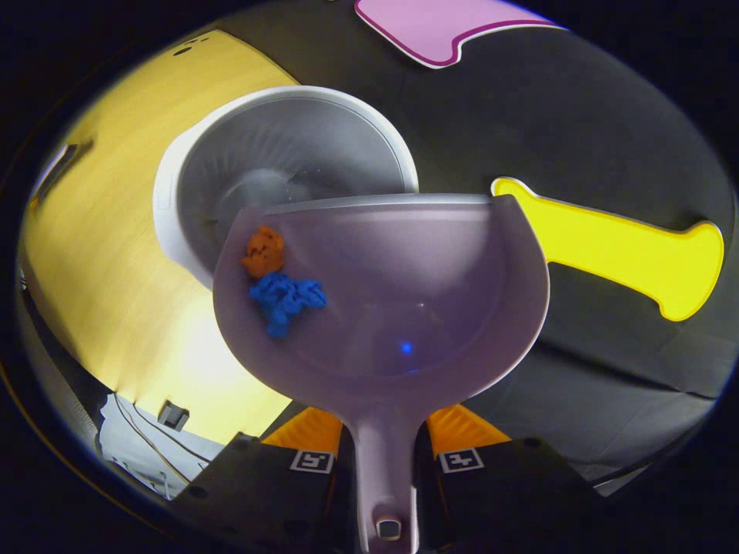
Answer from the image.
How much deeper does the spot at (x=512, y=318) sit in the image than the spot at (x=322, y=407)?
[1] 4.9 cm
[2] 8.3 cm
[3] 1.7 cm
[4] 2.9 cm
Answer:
[4] 2.9 cm
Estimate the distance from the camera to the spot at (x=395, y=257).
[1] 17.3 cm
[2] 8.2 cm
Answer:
[1] 17.3 cm
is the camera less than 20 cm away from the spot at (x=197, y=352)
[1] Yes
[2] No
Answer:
[2] No
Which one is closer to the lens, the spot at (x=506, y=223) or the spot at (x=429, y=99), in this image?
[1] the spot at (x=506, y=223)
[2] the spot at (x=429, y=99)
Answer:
[1] the spot at (x=506, y=223)
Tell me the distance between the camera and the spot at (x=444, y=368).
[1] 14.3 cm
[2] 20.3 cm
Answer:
[1] 14.3 cm
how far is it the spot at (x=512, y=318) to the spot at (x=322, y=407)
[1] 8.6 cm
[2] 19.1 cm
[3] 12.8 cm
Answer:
[3] 12.8 cm
